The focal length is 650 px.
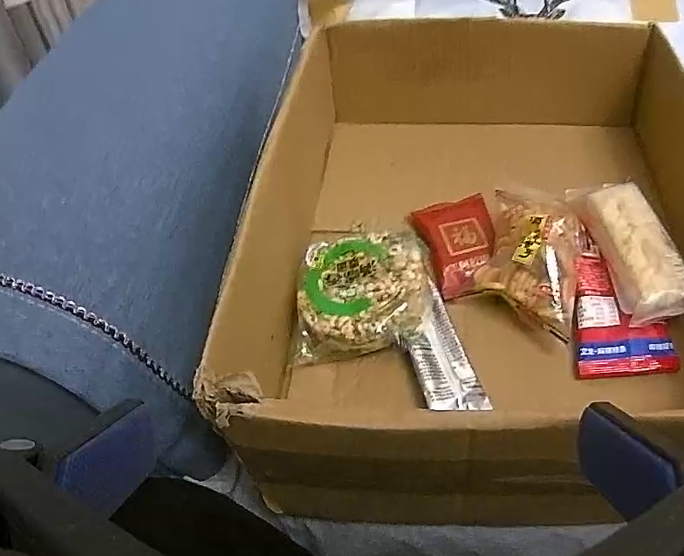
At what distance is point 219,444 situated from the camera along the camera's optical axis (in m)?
0.39

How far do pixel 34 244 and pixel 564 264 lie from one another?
1.014 ft

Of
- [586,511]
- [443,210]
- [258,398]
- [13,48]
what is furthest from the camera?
[13,48]

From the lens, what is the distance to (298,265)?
441 millimetres

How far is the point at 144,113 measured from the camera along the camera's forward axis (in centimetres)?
40.9

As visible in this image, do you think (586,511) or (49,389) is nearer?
(49,389)

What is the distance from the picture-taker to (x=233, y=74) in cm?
48.4

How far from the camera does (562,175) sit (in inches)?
19.23

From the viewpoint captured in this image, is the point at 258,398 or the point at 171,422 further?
the point at 171,422

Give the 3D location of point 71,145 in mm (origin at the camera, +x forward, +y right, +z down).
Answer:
(376, -169, -81)

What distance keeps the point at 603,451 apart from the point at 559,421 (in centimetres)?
13.5

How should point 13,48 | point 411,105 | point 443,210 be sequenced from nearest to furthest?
point 443,210
point 411,105
point 13,48

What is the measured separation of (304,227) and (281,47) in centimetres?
22.4

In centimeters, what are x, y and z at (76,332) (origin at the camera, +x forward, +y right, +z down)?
(30.2, -13.1, 2.7)

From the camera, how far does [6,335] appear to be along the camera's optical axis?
0.941 ft

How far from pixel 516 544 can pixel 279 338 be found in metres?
0.19

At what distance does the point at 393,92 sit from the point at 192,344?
0.937 ft

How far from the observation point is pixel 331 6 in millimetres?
710

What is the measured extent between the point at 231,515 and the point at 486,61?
388 millimetres

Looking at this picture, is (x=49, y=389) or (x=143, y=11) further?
(x=143, y=11)

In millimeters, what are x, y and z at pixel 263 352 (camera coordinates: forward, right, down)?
(363, -45, 42)

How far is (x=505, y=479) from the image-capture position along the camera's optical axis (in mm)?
296

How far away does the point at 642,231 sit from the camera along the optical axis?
0.39m
